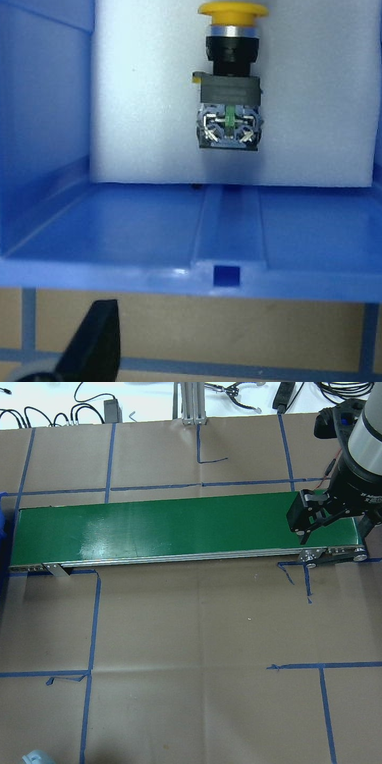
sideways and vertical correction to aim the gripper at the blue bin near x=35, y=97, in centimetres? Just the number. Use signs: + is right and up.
(-10.1, +7.0)
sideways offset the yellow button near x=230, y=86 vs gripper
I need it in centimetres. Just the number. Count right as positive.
-1.3
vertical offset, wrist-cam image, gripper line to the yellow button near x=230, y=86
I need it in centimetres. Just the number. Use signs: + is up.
+7.5
